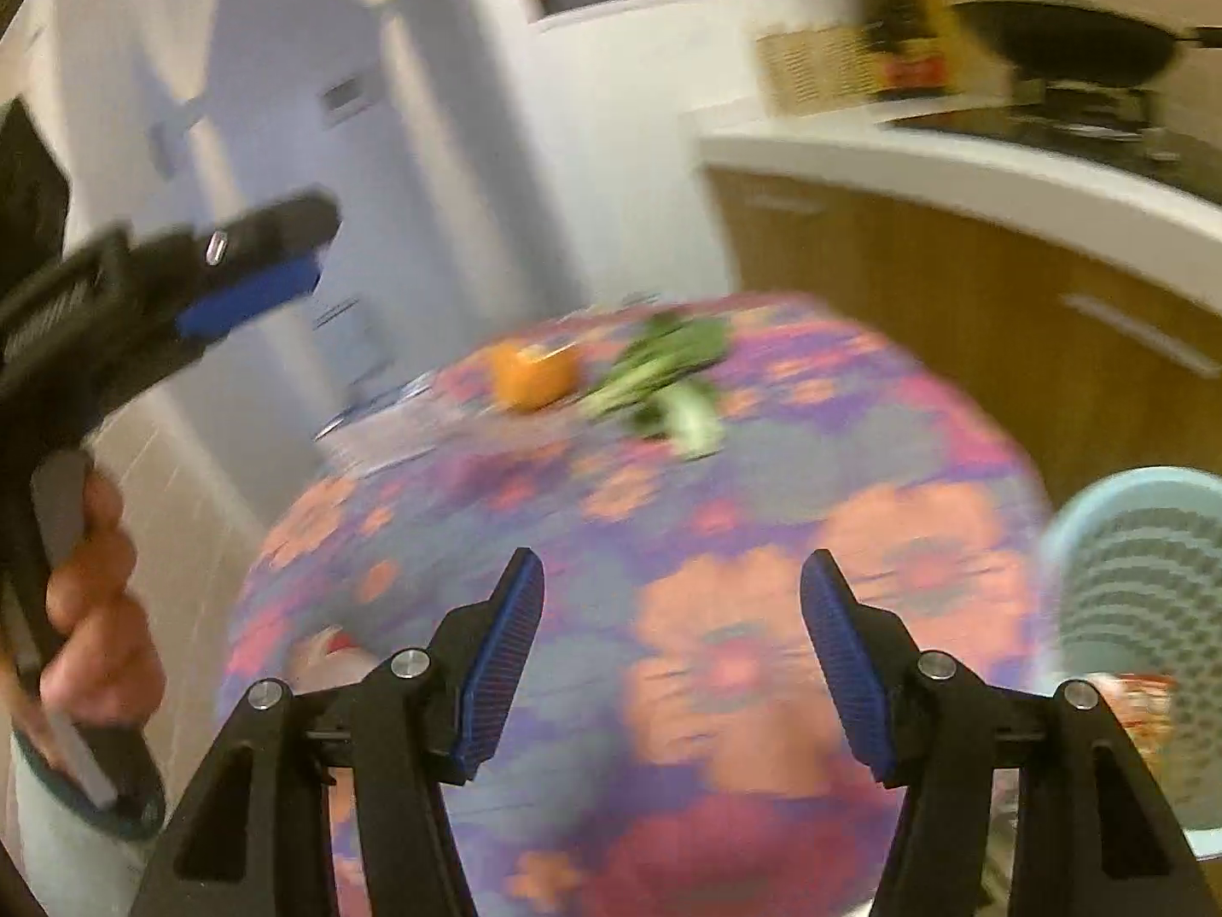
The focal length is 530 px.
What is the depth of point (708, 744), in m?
0.18
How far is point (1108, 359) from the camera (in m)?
0.31
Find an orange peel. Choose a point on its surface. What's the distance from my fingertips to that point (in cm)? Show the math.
Where the fingertips would meet: pixel (680, 579), depth ≈ 12.9 cm
Orange peel: pixel (535, 376), depth ≈ 39.6 cm
Ahead = object depth - fingertip depth = 39.6 - 12.9 = 26.7 cm
Right of the fingertips ≈ -11.0 cm
Down from the fingertips ≈ -8.2 cm
Straight-line distance = sqrt(ahead^2 + right^2 + down^2) = sqrt(26.7^2 + (-11.0)^2 + (-8.2)^2) = 30.0 cm
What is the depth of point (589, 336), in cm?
49.8
